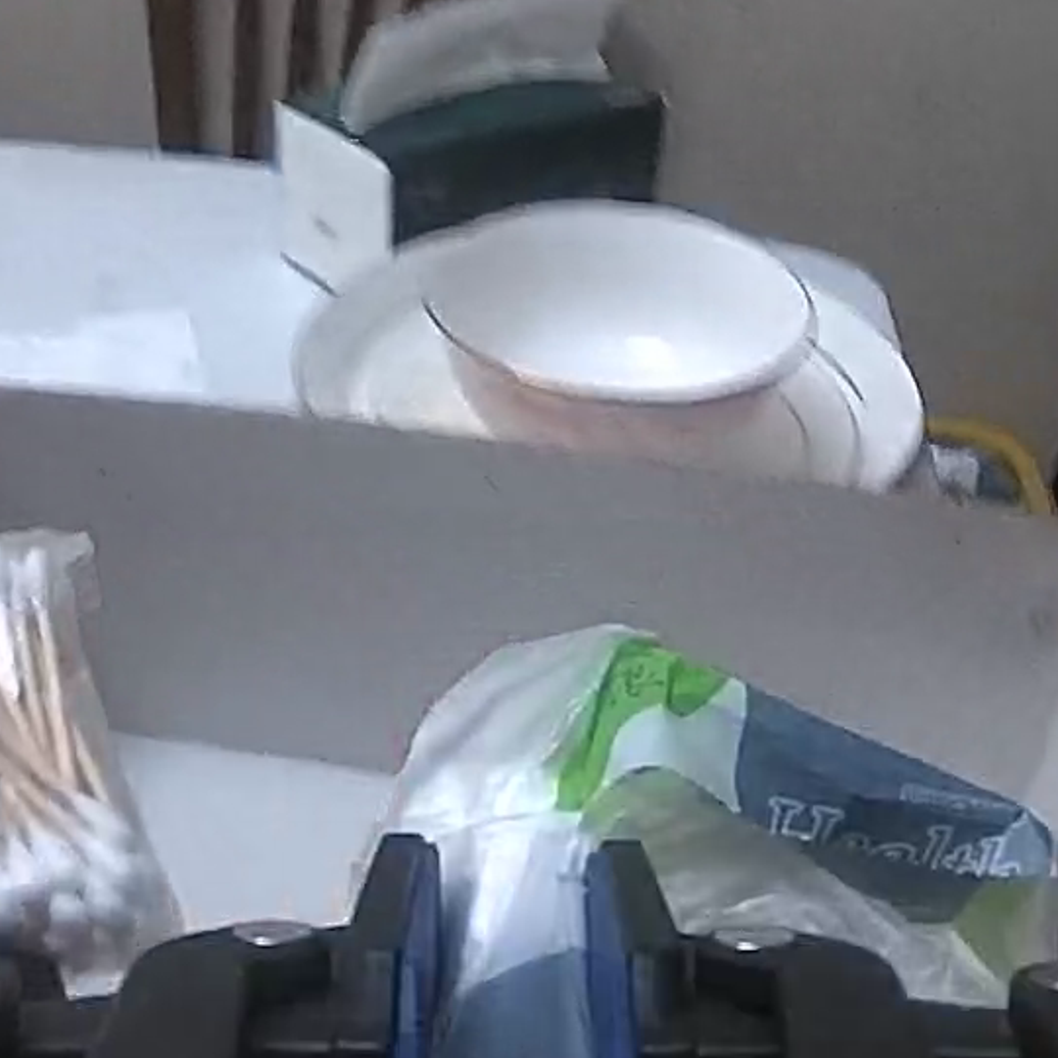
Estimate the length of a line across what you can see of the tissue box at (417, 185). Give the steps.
Real size ≈ 16.2 cm
Opposite edges: (285, 194), (656, 169)
Size in the image = √((656 − 285)² + (194 − 169)²) = 372 px
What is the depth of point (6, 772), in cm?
19.1
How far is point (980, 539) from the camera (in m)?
0.319
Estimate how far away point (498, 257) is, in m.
0.458
